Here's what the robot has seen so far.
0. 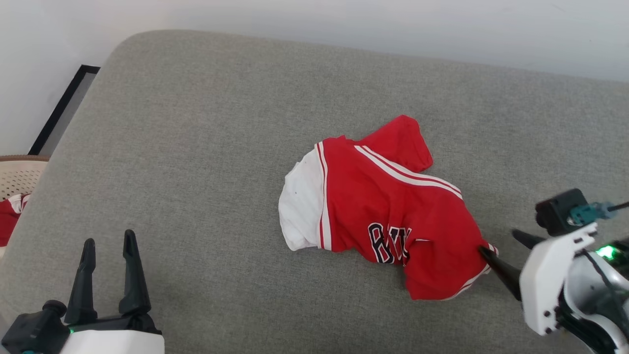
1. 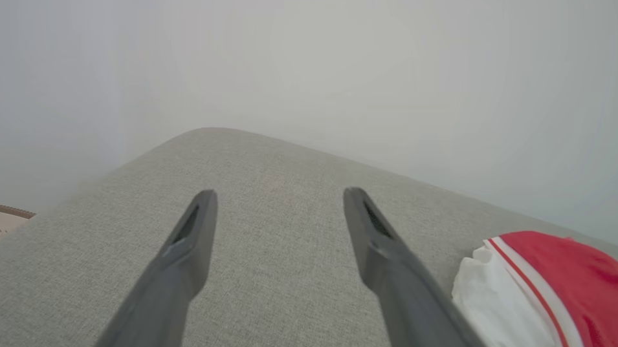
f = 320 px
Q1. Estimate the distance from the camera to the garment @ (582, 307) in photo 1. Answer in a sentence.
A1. That's 23.3 centimeters.

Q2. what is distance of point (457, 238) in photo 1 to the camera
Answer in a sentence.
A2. It's 36.3 centimeters away.

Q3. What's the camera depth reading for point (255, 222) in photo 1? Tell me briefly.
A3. 32.5 centimeters from the camera.

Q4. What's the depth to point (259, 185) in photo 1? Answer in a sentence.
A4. It's about 38.5 centimeters away.

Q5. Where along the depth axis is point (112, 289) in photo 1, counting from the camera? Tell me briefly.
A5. Looks like 23.9 centimeters.

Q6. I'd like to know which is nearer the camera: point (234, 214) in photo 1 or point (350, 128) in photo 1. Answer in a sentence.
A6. Pretty sure it's point (234, 214) in photo 1.

